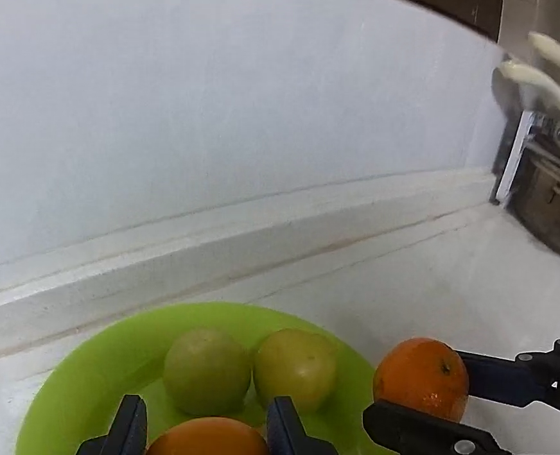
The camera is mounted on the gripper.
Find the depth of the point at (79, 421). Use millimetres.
177 millimetres

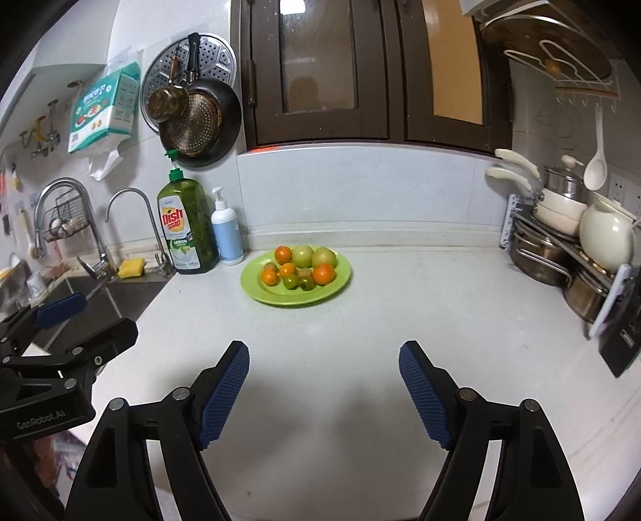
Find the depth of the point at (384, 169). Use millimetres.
531 millimetres

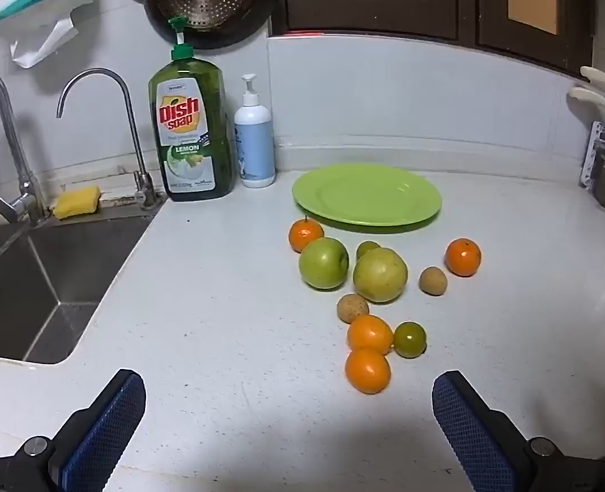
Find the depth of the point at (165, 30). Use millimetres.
477 millimetres

